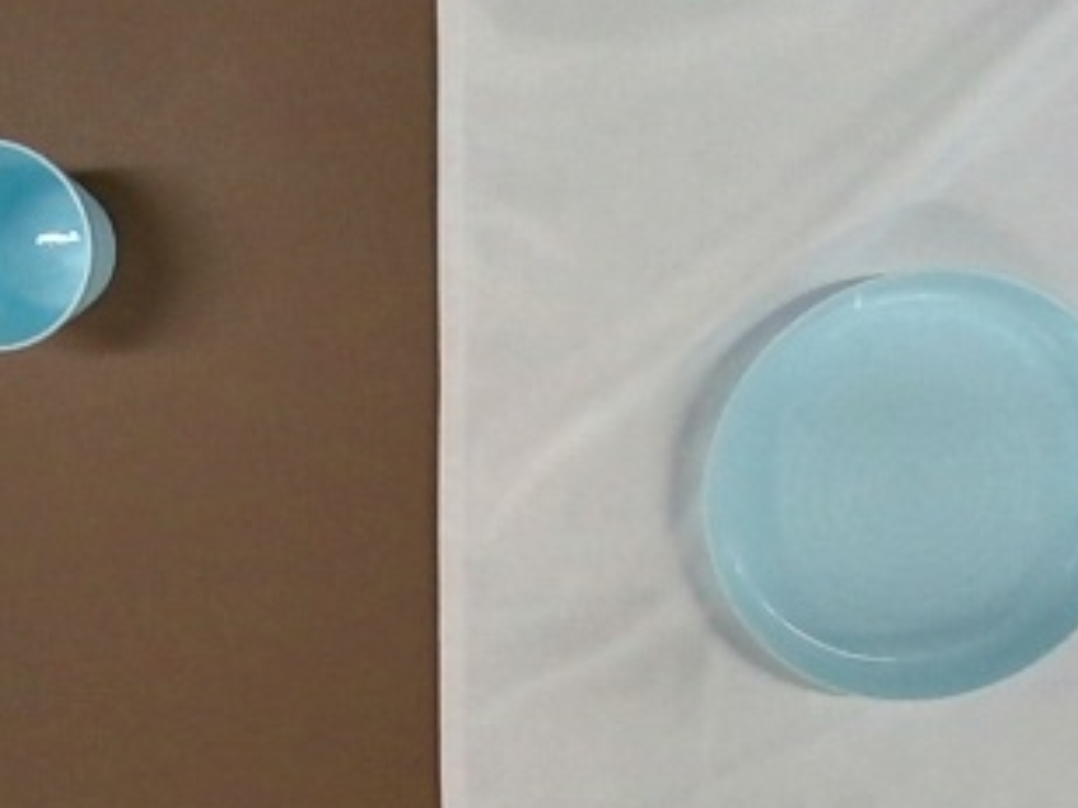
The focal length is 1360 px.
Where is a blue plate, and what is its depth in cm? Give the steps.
Pixel: (925, 484)
Opposite edges: (915, 274), (915, 697)
Size in pixels = 697 - 274 = 423 px
True size ≈ 18.4 cm
Distance from the camera = focal length × true size / size in pixels = 1360 × 18.4 / 423 = 59.2 cm
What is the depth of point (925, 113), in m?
0.55
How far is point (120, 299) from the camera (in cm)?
58.5
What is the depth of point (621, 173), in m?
0.56
